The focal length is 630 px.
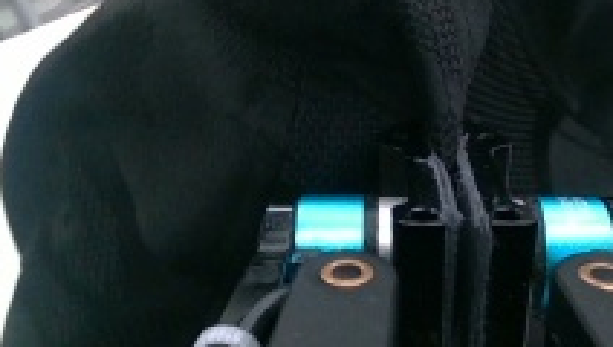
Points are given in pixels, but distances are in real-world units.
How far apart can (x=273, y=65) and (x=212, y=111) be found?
0.012 m

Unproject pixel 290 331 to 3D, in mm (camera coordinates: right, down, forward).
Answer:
(-1, 16, 64)

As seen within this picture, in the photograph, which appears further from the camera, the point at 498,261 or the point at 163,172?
the point at 163,172

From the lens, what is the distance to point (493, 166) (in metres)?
0.092

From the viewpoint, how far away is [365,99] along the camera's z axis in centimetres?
9.7

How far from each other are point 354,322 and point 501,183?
0.037 meters

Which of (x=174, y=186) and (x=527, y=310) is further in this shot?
(x=174, y=186)

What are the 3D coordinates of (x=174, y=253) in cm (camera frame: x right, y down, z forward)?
(-2.1, 1.3, 10.5)

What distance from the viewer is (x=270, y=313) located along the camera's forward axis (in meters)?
0.075

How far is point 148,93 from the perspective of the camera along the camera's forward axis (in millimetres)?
103

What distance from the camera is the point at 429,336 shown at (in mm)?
82

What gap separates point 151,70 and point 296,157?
0.027 meters

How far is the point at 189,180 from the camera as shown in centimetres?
10.2

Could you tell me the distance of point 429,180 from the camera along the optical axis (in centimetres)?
8.8

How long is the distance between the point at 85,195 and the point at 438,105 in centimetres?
6.0

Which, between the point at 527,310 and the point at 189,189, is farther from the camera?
the point at 189,189

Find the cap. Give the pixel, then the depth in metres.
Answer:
(342,15), 0.093 metres

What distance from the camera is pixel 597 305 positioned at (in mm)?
64
